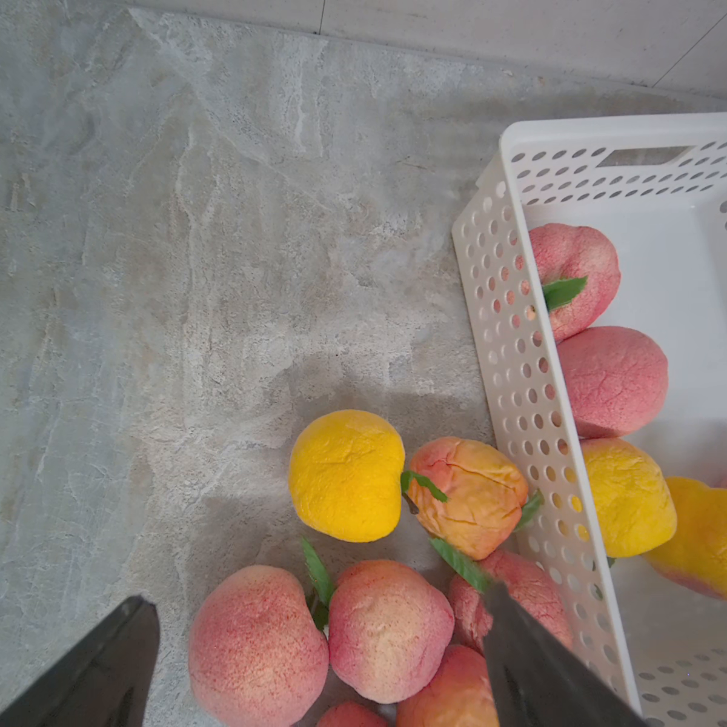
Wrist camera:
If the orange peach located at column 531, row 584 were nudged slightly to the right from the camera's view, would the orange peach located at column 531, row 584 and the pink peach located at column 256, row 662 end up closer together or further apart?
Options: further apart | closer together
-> further apart
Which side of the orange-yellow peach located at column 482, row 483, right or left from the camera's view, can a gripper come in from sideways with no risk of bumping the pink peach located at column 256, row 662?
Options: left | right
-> right
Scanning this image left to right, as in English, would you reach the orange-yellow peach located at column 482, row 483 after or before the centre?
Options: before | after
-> after
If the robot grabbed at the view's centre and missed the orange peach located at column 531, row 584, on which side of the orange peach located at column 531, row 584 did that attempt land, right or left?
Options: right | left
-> left
